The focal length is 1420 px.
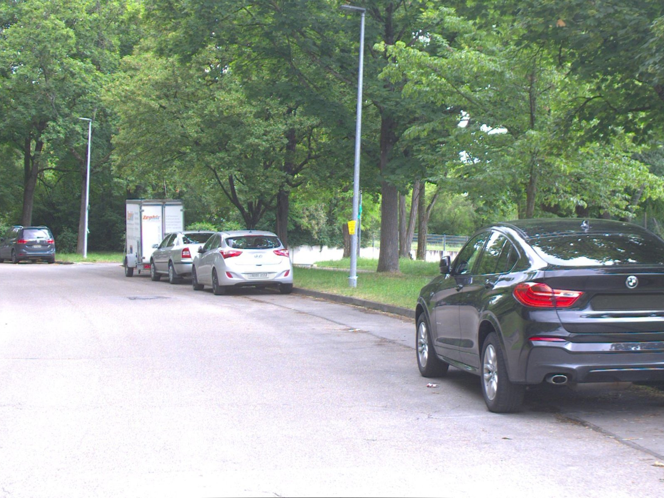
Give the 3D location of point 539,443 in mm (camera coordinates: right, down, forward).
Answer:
(1516, 1412, 10432)

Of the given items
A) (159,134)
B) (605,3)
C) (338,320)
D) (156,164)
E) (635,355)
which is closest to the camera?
(635,355)

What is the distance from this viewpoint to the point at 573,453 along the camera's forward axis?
986 centimetres

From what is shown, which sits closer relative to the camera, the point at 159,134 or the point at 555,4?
the point at 555,4

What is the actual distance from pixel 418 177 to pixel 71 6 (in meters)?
33.9

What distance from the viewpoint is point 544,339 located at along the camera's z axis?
11.2 metres

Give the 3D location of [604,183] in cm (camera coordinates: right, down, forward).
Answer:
(471, -112, 2466)

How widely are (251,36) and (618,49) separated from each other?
19839mm

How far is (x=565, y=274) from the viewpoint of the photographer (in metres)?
11.2

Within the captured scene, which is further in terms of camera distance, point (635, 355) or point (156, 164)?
point (156, 164)

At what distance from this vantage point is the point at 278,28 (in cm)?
3926

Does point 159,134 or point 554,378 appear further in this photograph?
point 159,134

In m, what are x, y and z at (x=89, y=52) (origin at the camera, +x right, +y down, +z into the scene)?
(-11.02, -8.85, 64.38)

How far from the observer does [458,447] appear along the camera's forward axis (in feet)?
33.5

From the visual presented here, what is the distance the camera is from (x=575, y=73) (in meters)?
21.8

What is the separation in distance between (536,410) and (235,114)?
30.5 m

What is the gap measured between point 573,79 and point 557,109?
7.65 ft

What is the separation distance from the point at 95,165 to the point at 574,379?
56.8 m

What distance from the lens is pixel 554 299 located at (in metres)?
11.3

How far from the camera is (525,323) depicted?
1126 centimetres

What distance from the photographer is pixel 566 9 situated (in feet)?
50.6

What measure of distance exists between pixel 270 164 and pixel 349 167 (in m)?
2.46

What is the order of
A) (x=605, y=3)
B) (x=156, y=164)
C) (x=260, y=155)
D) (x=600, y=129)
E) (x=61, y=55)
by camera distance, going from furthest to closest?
(x=61, y=55), (x=156, y=164), (x=260, y=155), (x=600, y=129), (x=605, y=3)
